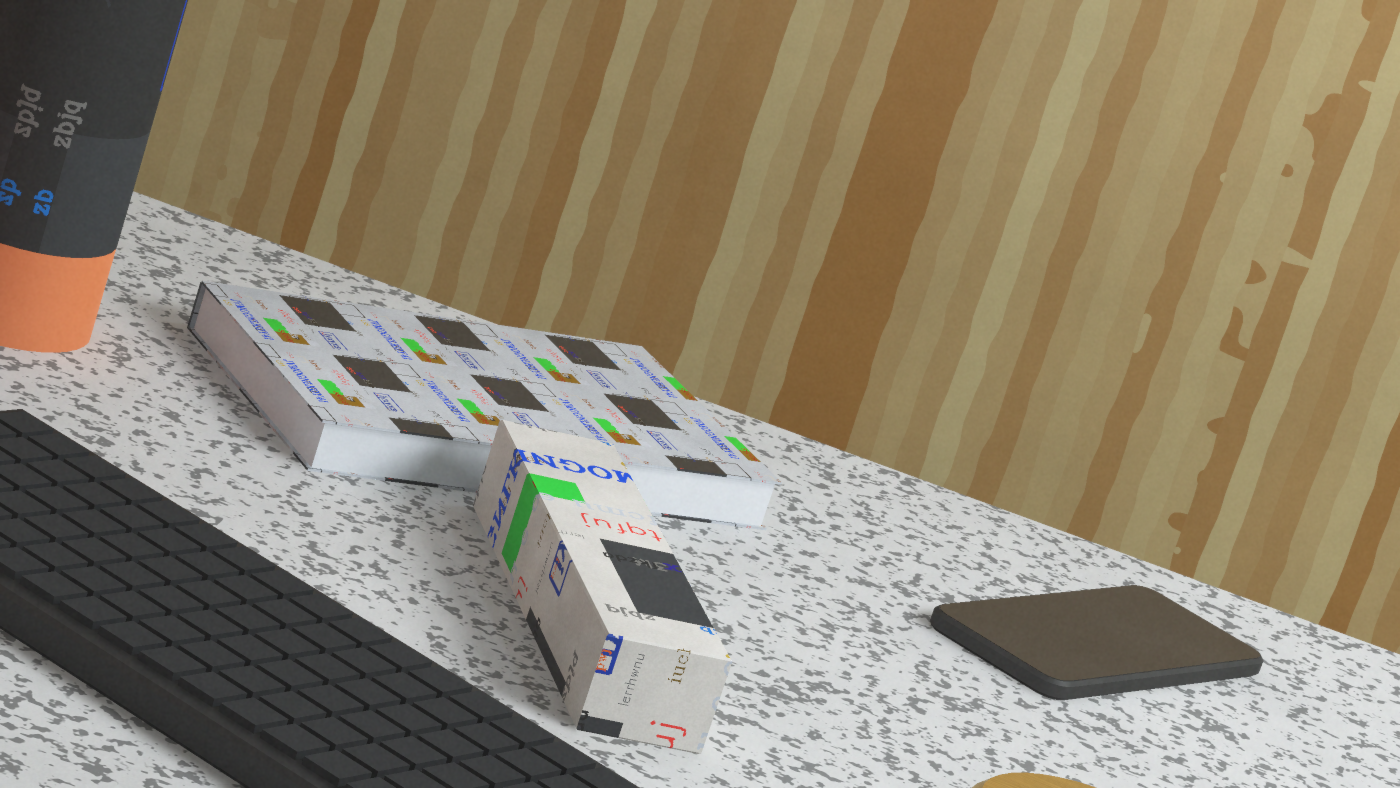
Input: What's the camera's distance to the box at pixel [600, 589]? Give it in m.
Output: about 1.74m
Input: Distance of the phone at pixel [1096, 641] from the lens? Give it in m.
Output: about 1.95m
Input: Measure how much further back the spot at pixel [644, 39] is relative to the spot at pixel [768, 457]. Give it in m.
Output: about 0.36m
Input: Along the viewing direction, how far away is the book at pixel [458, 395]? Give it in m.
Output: about 1.95m
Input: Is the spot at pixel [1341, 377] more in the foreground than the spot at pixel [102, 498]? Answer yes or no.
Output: no
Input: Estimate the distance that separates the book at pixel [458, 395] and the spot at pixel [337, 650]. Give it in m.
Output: about 0.29m
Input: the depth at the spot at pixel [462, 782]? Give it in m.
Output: about 1.60m
